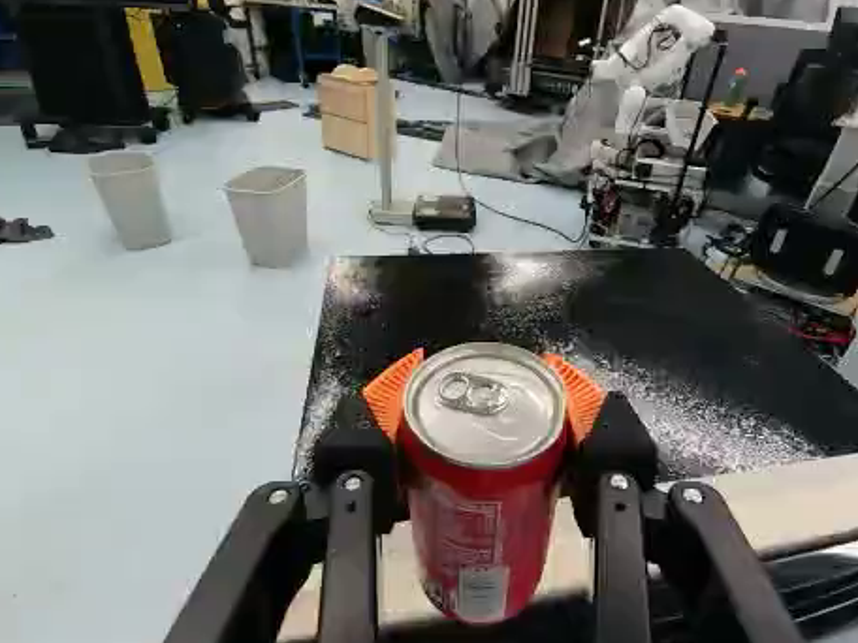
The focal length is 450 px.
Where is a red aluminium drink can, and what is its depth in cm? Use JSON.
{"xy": [482, 439], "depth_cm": 13.7}
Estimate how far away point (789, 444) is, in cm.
33.6
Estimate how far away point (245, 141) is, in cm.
374.5
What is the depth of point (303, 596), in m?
0.227
